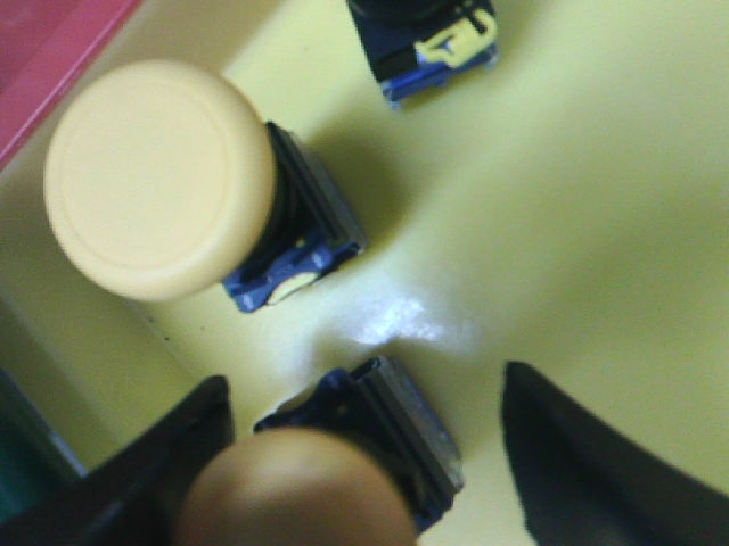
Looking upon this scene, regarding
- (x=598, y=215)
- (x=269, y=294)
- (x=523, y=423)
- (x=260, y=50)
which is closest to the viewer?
(x=523, y=423)

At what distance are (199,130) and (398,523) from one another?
6.5 cm

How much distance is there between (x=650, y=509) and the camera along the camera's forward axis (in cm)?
6.6

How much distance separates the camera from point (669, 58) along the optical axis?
14.4 centimetres

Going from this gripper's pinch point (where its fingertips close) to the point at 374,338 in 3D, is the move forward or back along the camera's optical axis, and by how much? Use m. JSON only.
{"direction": "forward", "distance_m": 0.041}

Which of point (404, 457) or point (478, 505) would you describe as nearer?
point (404, 457)

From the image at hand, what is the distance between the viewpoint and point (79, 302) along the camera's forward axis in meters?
0.162

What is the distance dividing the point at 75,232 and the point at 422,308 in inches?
3.60

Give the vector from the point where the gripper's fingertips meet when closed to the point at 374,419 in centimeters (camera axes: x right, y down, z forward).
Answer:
(0.0, 0.3, 0.6)

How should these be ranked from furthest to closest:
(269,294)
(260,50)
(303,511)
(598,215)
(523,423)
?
(260,50)
(598,215)
(269,294)
(523,423)
(303,511)

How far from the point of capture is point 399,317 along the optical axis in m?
0.156

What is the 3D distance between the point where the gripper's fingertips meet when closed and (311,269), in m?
0.033

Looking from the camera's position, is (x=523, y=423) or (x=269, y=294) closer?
(x=523, y=423)

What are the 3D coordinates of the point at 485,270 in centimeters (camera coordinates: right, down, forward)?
(3.4, 0.3, 15.1)

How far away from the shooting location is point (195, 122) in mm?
87

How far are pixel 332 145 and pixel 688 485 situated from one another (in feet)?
0.396

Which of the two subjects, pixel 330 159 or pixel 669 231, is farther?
pixel 330 159

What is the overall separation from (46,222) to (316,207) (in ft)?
0.292

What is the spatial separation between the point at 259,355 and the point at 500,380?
0.225 ft

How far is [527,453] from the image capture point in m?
0.102

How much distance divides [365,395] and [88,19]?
117mm

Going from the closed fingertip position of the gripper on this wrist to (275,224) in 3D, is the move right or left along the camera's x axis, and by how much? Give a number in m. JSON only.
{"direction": "left", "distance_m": 0.020}

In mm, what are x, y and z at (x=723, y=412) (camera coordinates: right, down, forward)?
(88, 37, 137)

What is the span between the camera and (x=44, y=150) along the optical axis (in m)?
0.154

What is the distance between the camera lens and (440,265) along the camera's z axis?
15.4cm

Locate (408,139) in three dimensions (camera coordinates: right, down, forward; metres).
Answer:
(0.013, -0.034, 0.158)

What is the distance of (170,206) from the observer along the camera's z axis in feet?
0.284
